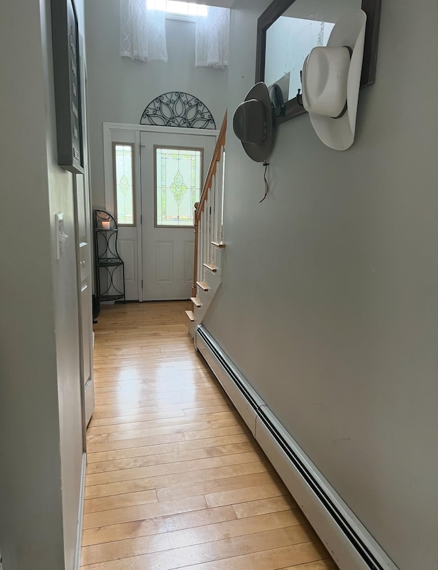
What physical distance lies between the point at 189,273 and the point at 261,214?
3.23 meters

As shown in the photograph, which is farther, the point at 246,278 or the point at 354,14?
the point at 246,278

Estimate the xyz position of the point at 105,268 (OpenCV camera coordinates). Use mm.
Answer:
(-1436, -208, 4961)

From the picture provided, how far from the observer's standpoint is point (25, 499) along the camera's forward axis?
105 centimetres

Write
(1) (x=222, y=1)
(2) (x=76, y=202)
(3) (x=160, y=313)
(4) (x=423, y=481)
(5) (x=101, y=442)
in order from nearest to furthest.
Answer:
(4) (x=423, y=481) → (2) (x=76, y=202) → (5) (x=101, y=442) → (1) (x=222, y=1) → (3) (x=160, y=313)

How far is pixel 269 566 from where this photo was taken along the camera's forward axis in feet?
4.64

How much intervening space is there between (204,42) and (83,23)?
2324mm

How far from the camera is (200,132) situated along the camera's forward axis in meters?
4.95

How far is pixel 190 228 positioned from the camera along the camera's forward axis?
5172 millimetres

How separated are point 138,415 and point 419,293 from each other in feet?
6.28

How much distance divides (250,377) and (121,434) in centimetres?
81

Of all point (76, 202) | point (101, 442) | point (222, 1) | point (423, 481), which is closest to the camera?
point (423, 481)

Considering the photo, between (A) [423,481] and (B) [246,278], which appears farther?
(B) [246,278]

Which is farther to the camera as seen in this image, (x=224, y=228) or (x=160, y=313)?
(x=160, y=313)

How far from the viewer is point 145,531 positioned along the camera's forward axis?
1.55m

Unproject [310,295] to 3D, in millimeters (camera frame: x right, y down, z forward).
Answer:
(373, 45, 1598)

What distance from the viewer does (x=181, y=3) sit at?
4.64 metres

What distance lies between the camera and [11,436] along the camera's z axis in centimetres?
102

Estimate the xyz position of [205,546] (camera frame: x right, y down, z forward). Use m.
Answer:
(-0.05, 0.99, 1.49)

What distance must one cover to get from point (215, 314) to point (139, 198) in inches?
96.5

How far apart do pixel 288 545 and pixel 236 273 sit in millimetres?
1530

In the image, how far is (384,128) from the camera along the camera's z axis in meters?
1.14

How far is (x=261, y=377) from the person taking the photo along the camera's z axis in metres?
2.15
